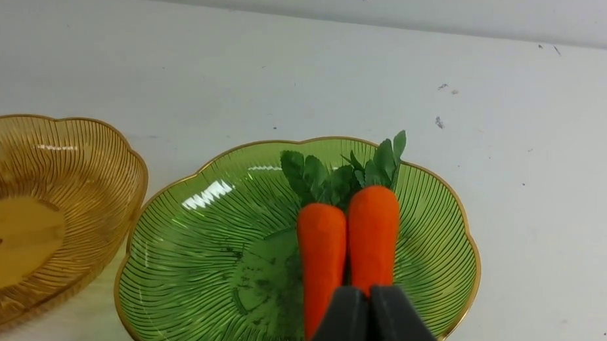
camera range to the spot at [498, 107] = 0.609 metres
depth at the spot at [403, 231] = 0.470 metres
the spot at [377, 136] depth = 0.584 metres
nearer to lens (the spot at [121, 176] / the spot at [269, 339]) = the spot at [269, 339]
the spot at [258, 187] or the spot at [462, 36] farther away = the spot at [462, 36]
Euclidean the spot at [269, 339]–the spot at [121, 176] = 0.197 metres
